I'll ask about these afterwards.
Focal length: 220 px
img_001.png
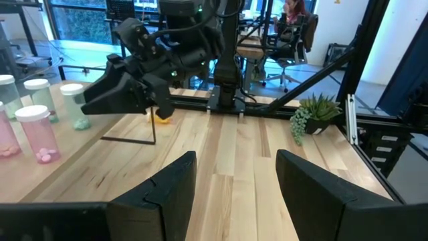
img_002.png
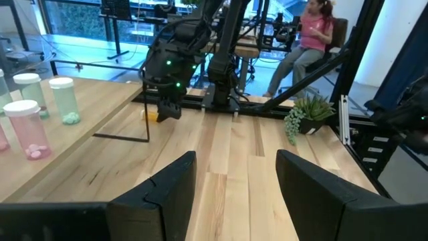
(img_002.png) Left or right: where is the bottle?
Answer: left
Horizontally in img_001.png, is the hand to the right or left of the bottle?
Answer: right
